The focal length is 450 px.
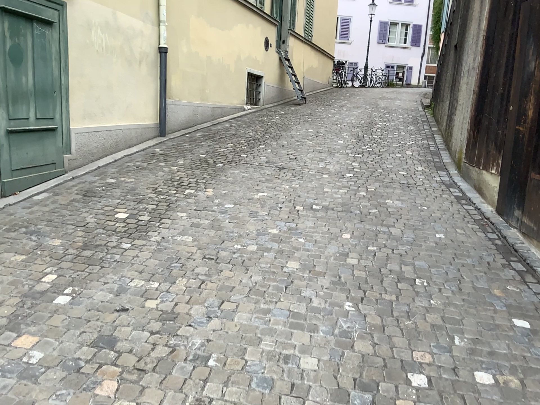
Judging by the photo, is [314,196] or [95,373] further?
[314,196]

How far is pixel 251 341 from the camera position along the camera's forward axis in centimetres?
246

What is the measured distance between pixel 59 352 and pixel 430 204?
4.03 m

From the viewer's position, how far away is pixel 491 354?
2.48 metres

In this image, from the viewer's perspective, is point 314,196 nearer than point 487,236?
No

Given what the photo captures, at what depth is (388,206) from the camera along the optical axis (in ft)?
15.8

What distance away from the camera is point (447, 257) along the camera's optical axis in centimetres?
369

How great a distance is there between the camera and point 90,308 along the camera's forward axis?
2656 mm

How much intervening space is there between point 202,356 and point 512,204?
345cm

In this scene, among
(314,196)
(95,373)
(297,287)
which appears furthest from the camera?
(314,196)

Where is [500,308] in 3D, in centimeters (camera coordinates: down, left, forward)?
(69, -154, 295)

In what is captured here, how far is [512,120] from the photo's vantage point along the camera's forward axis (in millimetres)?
4383

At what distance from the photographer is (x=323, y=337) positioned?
254cm

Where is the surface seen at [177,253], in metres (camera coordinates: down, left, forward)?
(0.39, 0.68, 3.44)

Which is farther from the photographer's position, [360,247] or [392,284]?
[360,247]

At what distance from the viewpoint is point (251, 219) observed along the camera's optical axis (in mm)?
4230

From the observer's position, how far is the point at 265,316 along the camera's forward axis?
2695 mm

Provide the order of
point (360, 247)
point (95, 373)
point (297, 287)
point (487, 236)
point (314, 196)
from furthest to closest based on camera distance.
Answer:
point (314, 196), point (487, 236), point (360, 247), point (297, 287), point (95, 373)

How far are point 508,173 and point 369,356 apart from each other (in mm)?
2921

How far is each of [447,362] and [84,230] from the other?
2.89 meters

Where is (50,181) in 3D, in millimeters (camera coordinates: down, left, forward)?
(-235, 2369, 4949)

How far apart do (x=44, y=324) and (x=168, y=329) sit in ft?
2.23

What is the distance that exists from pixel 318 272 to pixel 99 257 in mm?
1609
